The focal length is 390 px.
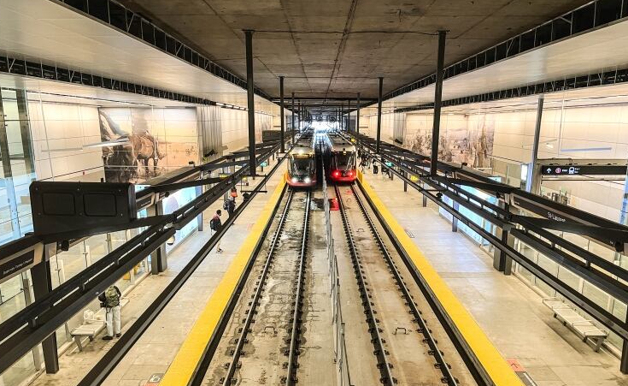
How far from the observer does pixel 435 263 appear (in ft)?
41.9

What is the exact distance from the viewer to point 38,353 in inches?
297

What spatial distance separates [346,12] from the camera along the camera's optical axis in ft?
19.6

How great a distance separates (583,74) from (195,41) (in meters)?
9.90

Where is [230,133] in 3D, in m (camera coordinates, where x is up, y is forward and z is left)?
(4.40, 29.62, 6.24)

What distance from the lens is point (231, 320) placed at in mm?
9476

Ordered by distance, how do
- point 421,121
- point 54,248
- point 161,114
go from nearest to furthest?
point 54,248 < point 161,114 < point 421,121

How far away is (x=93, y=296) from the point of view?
322 cm

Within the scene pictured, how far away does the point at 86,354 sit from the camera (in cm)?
814

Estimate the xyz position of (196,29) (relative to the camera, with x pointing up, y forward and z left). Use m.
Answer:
(2.86, 6.98, 2.05)

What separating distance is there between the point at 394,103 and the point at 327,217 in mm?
14305

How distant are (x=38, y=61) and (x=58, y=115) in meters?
7.90

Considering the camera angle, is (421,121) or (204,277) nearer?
(204,277)

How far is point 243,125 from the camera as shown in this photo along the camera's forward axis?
35.4 meters

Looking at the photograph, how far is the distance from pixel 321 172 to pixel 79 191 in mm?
25402

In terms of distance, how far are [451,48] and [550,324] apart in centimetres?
679

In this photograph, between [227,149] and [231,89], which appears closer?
[231,89]

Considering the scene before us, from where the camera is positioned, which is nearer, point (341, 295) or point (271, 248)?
point (341, 295)

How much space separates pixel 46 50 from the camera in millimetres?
6778

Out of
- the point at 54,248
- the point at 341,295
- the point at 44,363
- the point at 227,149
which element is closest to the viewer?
the point at 54,248

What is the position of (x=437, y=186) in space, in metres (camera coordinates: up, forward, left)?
(0.15, 8.44, -2.65)

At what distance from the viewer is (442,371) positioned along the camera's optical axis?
7601 mm

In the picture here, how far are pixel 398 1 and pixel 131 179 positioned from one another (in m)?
18.1
